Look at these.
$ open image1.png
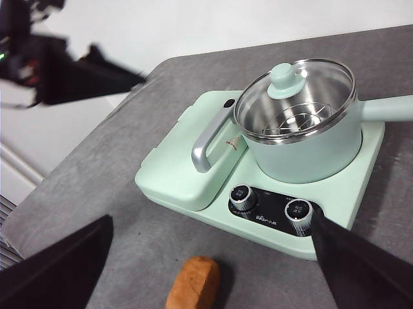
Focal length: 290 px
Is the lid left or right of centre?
right
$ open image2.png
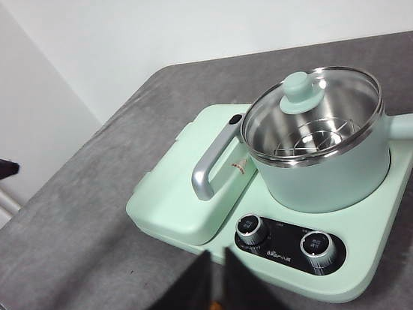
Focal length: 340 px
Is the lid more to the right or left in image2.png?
right
